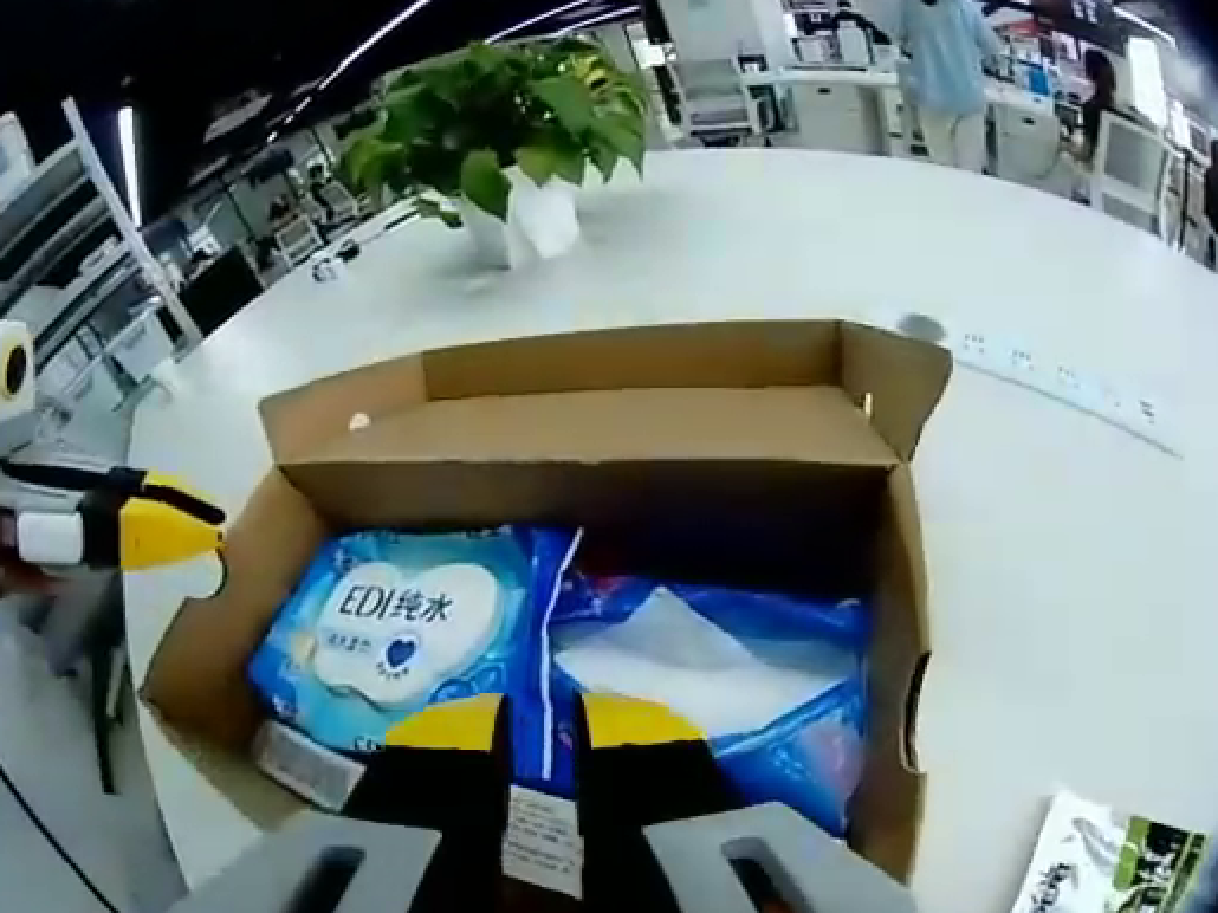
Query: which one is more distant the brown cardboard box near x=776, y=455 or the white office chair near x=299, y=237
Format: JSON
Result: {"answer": "white office chair"}
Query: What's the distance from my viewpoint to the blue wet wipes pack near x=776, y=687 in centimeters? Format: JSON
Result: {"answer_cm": 12.4}
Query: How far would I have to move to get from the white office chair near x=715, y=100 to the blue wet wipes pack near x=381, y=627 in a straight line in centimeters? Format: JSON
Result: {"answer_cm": 325.4}
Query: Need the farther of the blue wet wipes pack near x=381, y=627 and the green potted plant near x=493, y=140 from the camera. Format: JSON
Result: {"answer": "green potted plant"}
